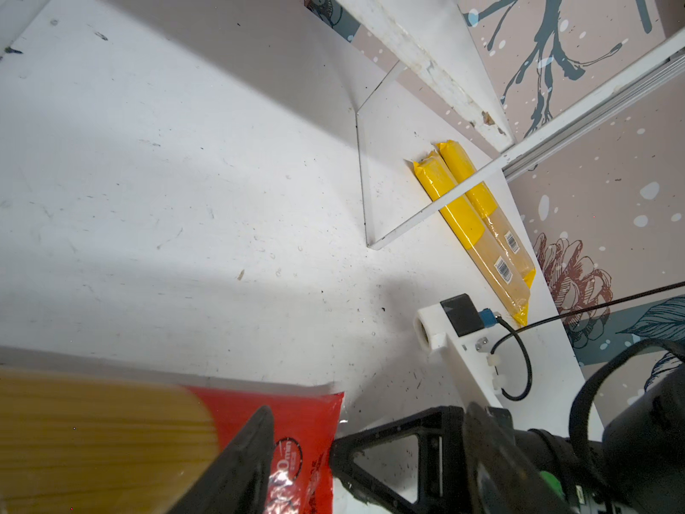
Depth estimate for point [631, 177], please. 0.577 metres
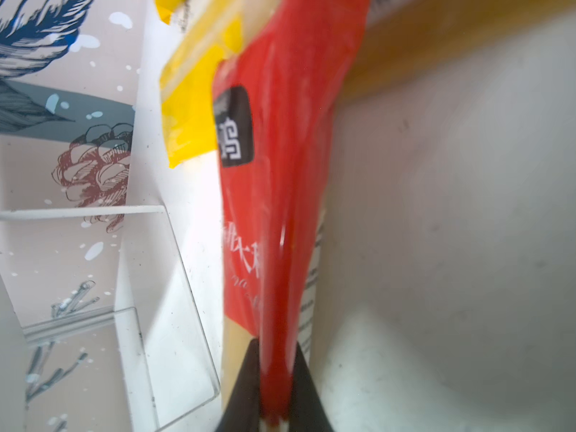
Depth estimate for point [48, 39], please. 0.303 metres
